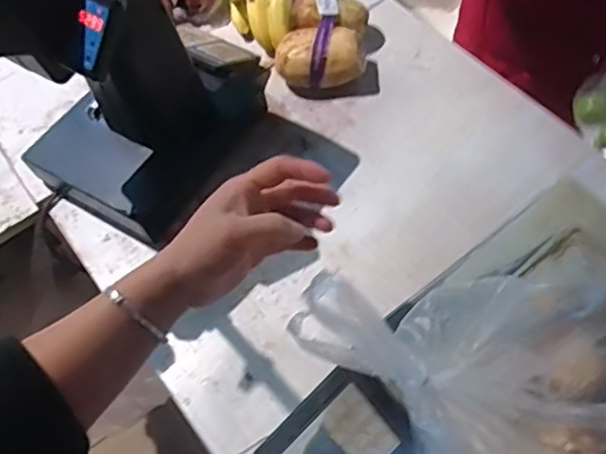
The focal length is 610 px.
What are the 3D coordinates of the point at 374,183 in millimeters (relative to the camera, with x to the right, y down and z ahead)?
(98, -59, 810)

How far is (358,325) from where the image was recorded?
41.6 centimetres

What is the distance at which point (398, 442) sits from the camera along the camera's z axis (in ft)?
1.787

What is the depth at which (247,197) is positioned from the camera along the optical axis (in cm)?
45.8

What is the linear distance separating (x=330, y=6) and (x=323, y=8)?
0.037 ft

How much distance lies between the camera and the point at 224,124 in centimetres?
82.7

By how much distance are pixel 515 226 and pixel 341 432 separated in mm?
258

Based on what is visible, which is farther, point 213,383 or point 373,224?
point 373,224

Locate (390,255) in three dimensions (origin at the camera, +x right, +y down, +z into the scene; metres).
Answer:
(0.114, 0.036, 0.771)

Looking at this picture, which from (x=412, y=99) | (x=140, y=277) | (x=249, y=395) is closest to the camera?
(x=140, y=277)

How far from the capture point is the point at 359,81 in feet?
2.874

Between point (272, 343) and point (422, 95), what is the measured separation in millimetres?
417

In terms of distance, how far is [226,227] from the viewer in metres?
0.425

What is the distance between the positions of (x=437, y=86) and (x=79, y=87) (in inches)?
20.88

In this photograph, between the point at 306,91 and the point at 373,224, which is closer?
the point at 373,224

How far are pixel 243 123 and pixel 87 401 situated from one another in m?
0.485

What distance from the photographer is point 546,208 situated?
58.0cm

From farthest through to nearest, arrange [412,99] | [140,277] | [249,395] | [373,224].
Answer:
[412,99]
[373,224]
[249,395]
[140,277]

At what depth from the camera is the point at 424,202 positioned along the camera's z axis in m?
0.794

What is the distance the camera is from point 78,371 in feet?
1.412

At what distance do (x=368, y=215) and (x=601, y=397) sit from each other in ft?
1.352

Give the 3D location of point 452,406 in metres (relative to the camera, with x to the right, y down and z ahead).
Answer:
(0.106, 0.126, 0.422)

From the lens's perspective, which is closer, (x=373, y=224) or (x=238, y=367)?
(x=238, y=367)
